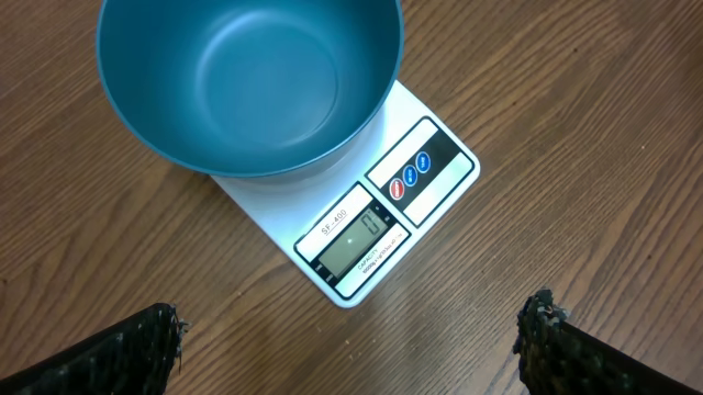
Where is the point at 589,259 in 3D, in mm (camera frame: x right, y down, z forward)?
(183, 47, 274)

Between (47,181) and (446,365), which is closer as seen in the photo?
(446,365)

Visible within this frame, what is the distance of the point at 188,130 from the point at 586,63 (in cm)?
32.5

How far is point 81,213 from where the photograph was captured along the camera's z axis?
0.28 m

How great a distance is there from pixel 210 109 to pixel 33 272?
0.19 metres

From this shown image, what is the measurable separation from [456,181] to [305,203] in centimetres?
11.3

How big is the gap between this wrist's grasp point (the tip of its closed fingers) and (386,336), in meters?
0.18

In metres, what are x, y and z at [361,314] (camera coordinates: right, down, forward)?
(0.006, 0.086, 0.265)

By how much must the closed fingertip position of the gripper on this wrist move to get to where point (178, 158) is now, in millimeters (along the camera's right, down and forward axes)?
(-88, -54, 85)

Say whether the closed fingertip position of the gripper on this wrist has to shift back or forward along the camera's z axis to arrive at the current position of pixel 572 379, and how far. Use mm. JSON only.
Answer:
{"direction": "back", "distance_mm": 20}

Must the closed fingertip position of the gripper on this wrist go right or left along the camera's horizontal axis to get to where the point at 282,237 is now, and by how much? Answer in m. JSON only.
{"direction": "left", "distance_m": 0.049}

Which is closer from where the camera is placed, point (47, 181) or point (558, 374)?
point (558, 374)

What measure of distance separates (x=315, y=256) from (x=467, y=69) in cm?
20.1

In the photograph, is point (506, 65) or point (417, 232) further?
point (506, 65)

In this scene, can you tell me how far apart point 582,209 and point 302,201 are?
220 mm

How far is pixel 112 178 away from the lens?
0.921 ft

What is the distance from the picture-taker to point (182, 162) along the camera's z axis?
17.7 cm

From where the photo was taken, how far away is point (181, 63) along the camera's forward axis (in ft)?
0.80

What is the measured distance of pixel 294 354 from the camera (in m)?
0.26

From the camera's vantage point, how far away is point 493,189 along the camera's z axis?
28.3 cm

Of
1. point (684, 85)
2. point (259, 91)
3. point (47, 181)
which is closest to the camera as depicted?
point (259, 91)

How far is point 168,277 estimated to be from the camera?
267mm

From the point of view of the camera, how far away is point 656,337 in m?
0.26

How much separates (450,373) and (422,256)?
87mm

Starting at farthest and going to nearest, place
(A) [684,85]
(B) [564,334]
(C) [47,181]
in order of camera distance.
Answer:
(A) [684,85], (C) [47,181], (B) [564,334]

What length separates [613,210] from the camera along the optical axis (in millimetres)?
282

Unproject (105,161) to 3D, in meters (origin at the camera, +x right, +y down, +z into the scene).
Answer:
(-0.198, -0.029, 0.283)
